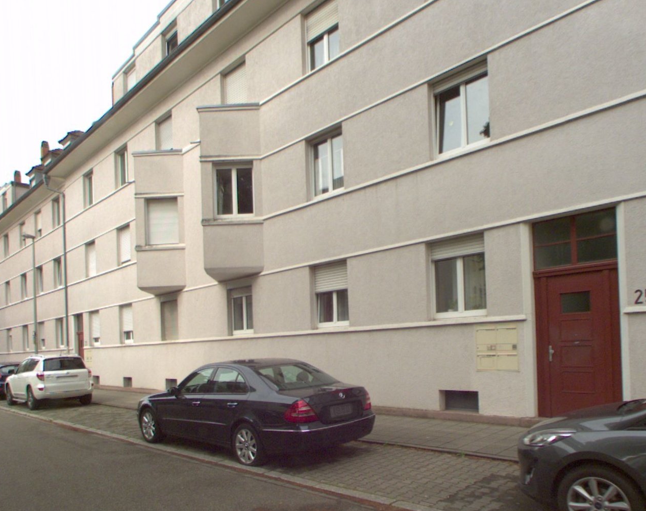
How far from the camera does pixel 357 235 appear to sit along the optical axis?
10997mm

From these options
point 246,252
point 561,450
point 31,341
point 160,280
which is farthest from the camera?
point 31,341

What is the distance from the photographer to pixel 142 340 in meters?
17.7

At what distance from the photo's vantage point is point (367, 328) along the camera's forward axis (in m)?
10.5

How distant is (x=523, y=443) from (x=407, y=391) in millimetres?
5328

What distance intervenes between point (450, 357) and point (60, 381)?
39.3 ft

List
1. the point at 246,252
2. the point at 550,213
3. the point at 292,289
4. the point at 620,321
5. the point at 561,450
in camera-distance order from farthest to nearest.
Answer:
the point at 246,252 > the point at 292,289 > the point at 550,213 > the point at 620,321 > the point at 561,450

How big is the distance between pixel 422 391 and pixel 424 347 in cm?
84

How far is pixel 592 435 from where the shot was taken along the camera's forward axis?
378 cm

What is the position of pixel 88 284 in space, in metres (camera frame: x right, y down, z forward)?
(-10.30, 1.28, 21.59)

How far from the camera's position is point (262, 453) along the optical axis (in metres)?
6.34

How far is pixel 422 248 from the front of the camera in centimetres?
983

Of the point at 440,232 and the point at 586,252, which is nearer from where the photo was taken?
the point at 440,232

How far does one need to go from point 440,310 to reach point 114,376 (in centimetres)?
1456

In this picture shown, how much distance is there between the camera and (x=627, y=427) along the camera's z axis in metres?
3.63

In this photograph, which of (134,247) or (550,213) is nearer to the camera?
(550,213)

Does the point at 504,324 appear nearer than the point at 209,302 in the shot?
Yes

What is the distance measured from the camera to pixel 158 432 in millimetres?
8299

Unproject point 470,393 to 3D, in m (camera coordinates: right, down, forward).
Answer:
(2.72, 2.51, 8.93)

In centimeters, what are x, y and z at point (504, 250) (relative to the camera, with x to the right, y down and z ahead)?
(308, -5, 864)

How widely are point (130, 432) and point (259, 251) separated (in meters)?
5.59

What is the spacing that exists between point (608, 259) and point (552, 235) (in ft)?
5.98

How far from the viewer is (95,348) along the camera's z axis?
2059 cm
